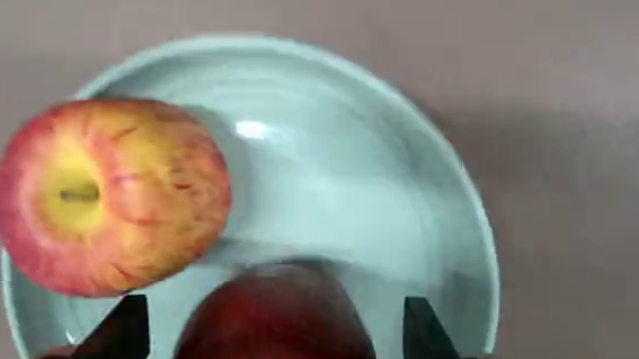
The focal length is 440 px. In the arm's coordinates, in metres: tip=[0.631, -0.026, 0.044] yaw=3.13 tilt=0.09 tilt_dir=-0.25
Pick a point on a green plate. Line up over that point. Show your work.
Green plate: pixel (390, 190)
Spot straight below the gripper: (278, 302)
Offset right in the image ≈ 0.042 m
Offset up in the image ≈ 0.036 m
Image right, in the arm's axes = (cos(yaw), sin(yaw)) = (cos(3.13), sin(3.13)) = (-1.000, 0.012)
Image up, in the arm's axes = (-sin(yaw), cos(yaw)) = (-0.012, -1.000)
Move = offset right × image right + offset up × image up = 0.042 × (-1.000, 0.012) + 0.036 × (-0.012, -1.000) = (-0.042, -0.035) m
New position = tip + move = (0.631, -0.026) + (-0.042, -0.035) = (0.589, -0.061) m
Distance to move = √((-0.042)² + (-0.035)²) = 0.055 m
Lined up already (within 0.02 m)? 0.055 ≥ 0.02, so no
